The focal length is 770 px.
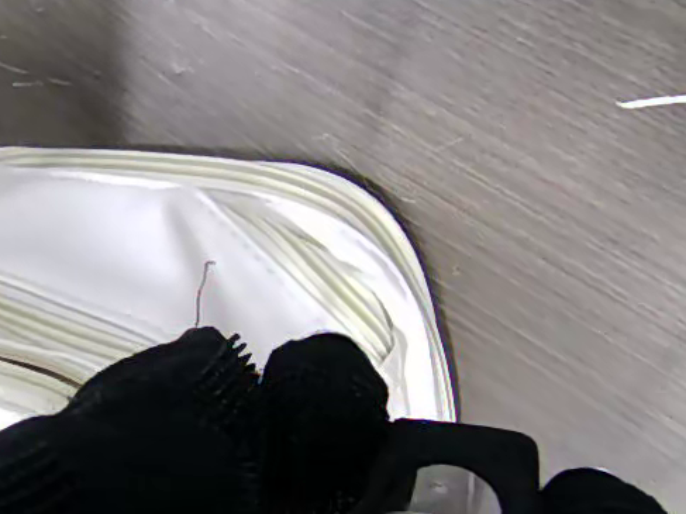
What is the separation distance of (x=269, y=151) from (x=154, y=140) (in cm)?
4.9

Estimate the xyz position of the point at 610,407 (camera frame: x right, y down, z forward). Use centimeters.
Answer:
(7.0, 4.1, 21.9)

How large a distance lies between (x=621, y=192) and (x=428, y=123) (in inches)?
1.84

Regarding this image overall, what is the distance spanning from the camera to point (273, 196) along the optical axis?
231 mm

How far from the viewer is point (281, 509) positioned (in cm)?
10.5

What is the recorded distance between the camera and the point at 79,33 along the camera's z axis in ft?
0.827

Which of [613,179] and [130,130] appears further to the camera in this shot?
[130,130]

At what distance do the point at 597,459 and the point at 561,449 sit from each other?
1.0cm

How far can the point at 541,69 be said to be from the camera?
18.2cm

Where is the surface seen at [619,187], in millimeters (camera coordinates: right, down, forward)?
(59, -14, 187)

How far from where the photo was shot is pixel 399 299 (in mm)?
227

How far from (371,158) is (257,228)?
0.045 metres

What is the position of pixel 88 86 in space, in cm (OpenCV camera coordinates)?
(-8.7, -5.8, 26.3)

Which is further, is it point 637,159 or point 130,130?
point 130,130

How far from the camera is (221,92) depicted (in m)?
0.233

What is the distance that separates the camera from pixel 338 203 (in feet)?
0.738

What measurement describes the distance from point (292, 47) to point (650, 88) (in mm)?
86

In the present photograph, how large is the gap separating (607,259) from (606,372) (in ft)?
0.114

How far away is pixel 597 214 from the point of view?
0.632 ft

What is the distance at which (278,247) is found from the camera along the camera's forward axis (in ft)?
0.787
